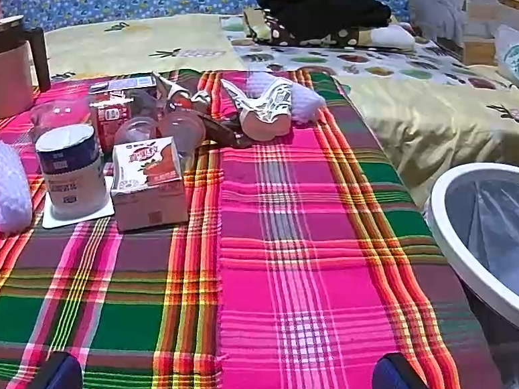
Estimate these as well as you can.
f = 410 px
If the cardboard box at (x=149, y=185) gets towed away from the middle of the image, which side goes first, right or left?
left
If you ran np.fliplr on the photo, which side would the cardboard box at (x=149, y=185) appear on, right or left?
right
